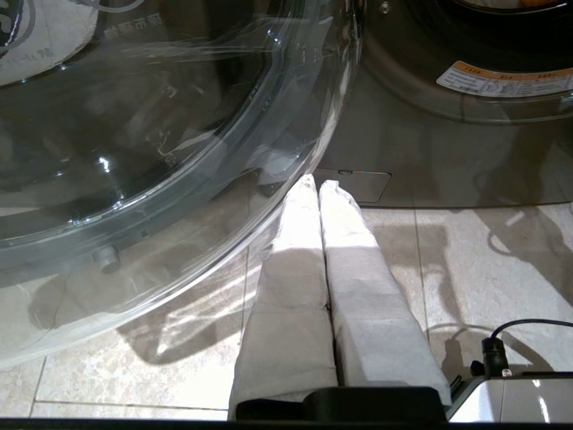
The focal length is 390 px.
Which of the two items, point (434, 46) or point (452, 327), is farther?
point (452, 327)

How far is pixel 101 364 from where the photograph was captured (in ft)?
2.178

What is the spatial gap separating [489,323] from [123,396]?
0.654 meters

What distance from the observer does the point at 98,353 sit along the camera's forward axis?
67.2cm

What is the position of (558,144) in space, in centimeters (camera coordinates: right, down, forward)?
(41.9, -10.9, 60.6)

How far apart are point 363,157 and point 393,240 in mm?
219

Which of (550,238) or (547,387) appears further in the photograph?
(550,238)

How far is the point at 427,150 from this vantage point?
607 millimetres

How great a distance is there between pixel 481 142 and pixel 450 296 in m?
0.295

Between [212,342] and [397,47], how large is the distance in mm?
543

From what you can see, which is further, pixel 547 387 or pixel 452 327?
pixel 452 327

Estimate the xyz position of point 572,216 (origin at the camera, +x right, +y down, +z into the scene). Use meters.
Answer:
(0.585, 0.003, 0.804)

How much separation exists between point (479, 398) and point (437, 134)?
0.350 metres

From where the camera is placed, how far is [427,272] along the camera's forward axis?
0.748 m

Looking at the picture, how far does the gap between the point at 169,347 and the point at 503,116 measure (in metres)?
0.640

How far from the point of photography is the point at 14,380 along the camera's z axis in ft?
2.147

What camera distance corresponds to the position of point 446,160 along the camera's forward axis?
2.081 ft

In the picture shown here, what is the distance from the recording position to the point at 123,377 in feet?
2.153

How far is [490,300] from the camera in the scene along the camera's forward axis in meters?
0.727

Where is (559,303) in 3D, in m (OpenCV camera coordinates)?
(0.507, 0.164, 0.728)

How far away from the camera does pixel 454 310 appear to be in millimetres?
718
